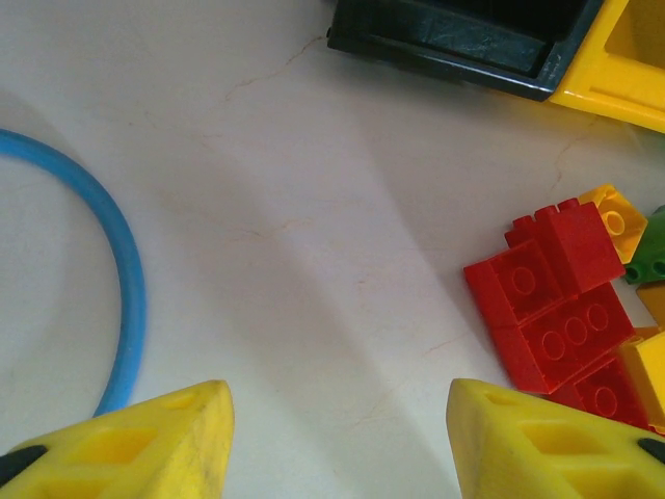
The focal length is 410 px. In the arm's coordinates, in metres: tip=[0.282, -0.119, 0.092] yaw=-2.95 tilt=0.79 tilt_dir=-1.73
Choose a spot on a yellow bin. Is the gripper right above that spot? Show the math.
Yellow bin: at (615, 77)
Spot straight below the gripper: (276, 387)
Error right in the image ≈ 0.162 m
Error up in the image ≈ 0.149 m
Image right, in the arm's axes = (cos(yaw), sin(yaw)) = (cos(-2.95), sin(-2.95)) = (-0.982, -0.190)
Image up, in the arm's axes = (-sin(yaw), cos(yaw)) = (0.190, -0.982)
Move = error right · image right + error up · image up = 0.162 · (-0.982, -0.190) + 0.149 · (0.190, -0.982) = (-0.131, -0.177) m
Goal = tip + move = (0.282, -0.119) + (-0.131, -0.177) = (0.151, -0.296) m
Length of the move = √((-0.131)² + (-0.177)²) = 0.220 m
Lined up (within 0.02 m)? 0.220 ≥ 0.02, so no
